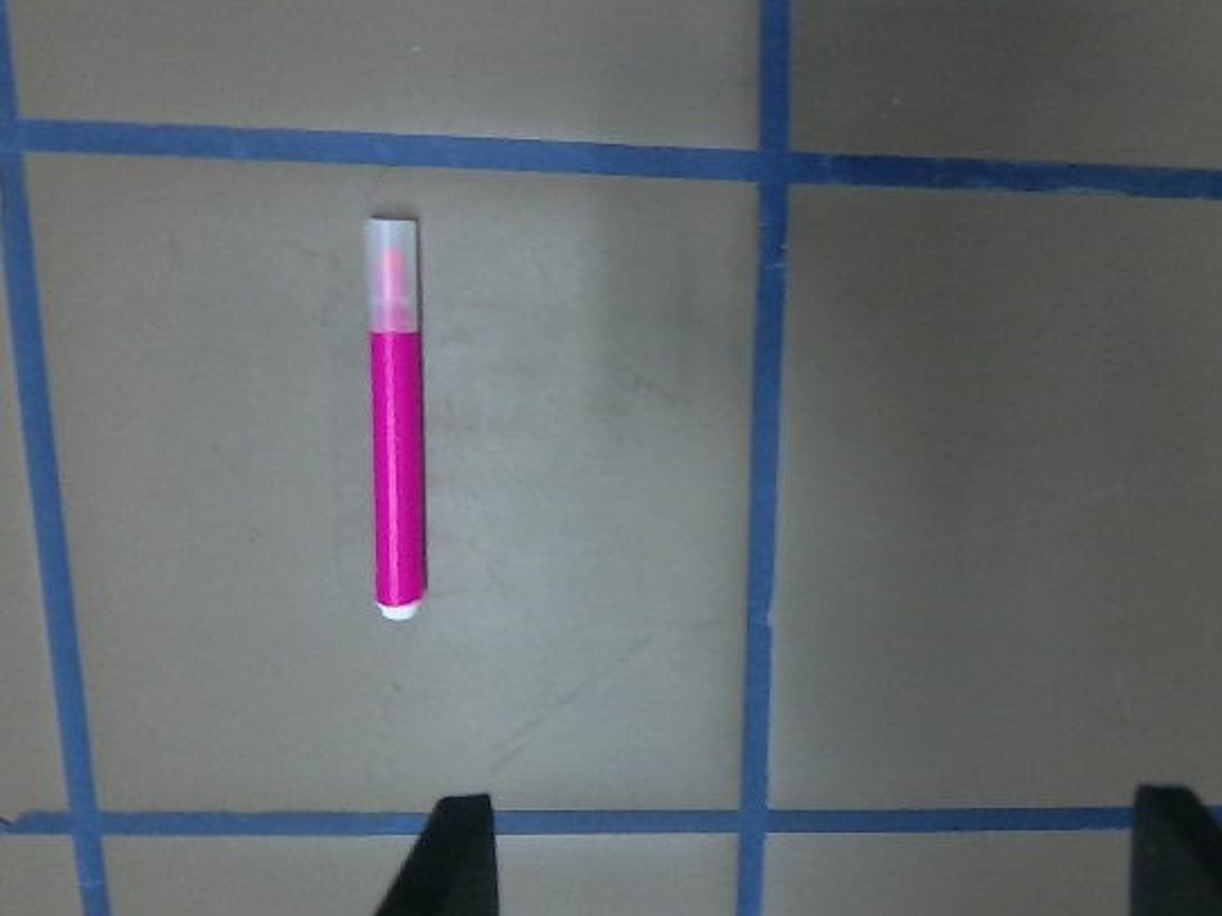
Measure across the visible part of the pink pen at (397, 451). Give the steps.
True size ~ 13.4 cm
Edges: (392, 221), (402, 619)
Size in the image = sqrt((402 - 392)**2 + (619 - 221)**2) = 398 px
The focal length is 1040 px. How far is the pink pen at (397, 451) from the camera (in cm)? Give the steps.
Distance from the camera = focal length * true size / size in the image = 1040 * 13.4 / 398 = 35.0 cm
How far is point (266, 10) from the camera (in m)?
0.32
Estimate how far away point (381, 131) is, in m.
0.33
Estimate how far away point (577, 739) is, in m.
0.38
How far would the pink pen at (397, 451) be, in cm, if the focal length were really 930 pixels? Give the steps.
Distance from the camera = focal length * true size / size in the image = 930 * 13.4 / 398 = 31.3 cm
